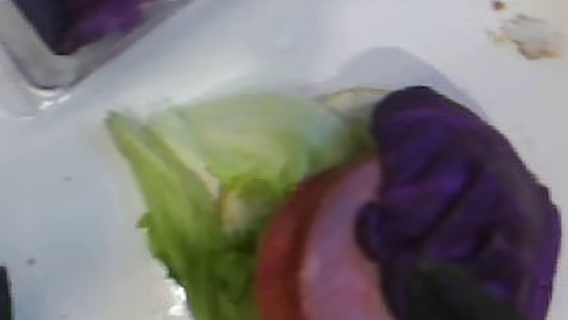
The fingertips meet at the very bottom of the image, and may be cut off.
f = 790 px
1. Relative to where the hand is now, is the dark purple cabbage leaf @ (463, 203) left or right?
Right.
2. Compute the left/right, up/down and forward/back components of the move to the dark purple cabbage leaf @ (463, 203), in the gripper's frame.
Right: 68 mm, down: 23 mm and forward: 84 mm.
